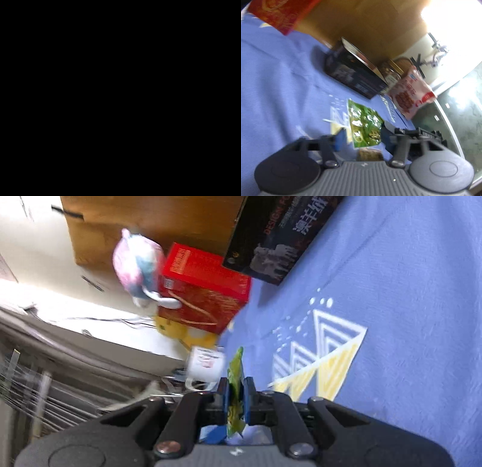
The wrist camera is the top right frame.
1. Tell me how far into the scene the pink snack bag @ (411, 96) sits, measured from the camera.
Looks like 56.1 cm.
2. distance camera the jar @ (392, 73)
I'd estimate 46.3 cm.
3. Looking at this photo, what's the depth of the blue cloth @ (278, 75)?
Around 14.1 cm.
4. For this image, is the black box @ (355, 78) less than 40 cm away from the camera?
Yes.
